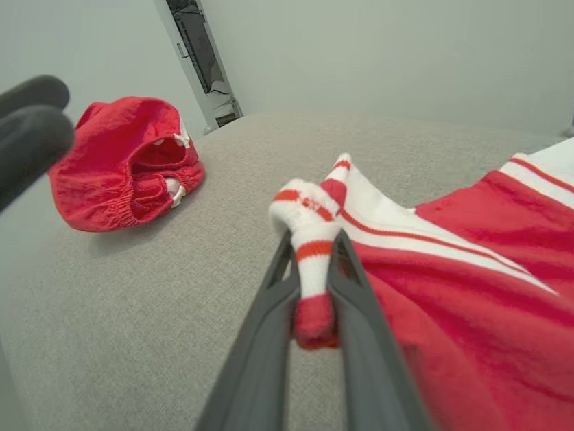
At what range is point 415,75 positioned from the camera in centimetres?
68.4

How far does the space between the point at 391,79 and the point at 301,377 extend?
2.280 feet

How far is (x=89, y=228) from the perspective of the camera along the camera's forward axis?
0.344 m

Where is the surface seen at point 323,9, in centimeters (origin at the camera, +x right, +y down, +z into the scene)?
(8.2, -46.2, 74.0)

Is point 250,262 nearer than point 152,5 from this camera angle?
Yes

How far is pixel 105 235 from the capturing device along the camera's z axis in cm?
39.9

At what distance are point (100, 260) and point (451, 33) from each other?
2.174 feet

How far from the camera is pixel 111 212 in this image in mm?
343

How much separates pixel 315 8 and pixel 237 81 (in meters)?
0.428

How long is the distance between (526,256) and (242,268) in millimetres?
200

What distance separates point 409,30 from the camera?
2.094 feet

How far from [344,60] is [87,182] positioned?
2.110 feet

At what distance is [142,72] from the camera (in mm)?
816

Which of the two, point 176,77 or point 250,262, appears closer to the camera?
point 250,262

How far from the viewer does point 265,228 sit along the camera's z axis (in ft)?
1.030

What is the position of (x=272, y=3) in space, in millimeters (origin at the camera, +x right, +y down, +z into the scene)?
(-36, -530, 829)

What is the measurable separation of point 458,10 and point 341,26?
0.850 feet

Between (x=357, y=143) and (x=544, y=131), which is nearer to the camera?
(x=357, y=143)

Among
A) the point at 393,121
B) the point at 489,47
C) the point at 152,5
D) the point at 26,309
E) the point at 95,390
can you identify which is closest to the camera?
the point at 95,390

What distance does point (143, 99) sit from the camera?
16.11 inches

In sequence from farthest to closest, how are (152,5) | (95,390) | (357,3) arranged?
(152,5)
(357,3)
(95,390)

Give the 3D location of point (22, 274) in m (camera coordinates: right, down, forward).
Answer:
(-0.313, 0.070, 0.407)

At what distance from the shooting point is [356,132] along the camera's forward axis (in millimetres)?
428
